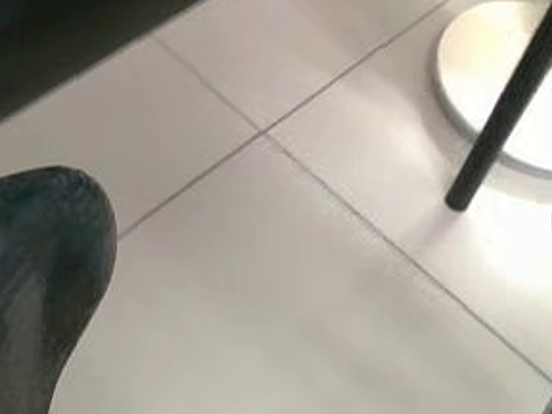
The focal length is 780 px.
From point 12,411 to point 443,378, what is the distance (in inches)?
30.72

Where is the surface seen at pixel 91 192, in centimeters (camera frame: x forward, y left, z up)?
(9.5, 2.2, 0.2)

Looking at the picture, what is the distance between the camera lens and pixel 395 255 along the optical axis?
0.862 metres

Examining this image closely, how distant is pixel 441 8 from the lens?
3.497 ft

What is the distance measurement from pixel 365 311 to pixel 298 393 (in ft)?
0.371

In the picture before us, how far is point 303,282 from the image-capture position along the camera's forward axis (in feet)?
2.745

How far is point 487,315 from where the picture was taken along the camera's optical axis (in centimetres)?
84.6

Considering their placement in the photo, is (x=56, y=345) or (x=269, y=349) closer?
(x=56, y=345)

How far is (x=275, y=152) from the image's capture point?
90.5 centimetres

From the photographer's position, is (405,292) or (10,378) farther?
(405,292)

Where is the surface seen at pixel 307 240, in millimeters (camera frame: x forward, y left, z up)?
(857, -34, -35)

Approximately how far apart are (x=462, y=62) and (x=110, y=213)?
925 mm

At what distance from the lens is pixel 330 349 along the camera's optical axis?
810 millimetres

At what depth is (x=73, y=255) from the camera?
88mm

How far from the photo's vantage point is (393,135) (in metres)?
0.937

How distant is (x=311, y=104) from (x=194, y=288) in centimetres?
27.6

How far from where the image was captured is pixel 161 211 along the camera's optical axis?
0.849 meters

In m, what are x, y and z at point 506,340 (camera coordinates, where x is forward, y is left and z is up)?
(0.836, -0.242, -0.139)

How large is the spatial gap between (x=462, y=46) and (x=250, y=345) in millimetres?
473

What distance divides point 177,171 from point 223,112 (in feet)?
0.328
